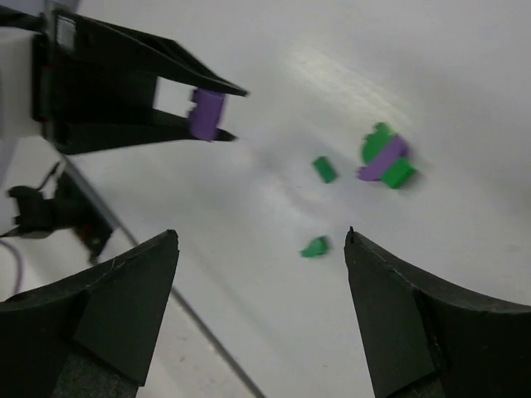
1. Sweeping your gaze from the left side of the picture, which of the green block at (321,163) or the purple lego at (205,115) would you notice later?
the green block
2. If the arms must not cross, with one working from the image's left and the other from its right, which object goes to the right arm, the green block at (321,163) or the purple lego at (205,115)?
the green block
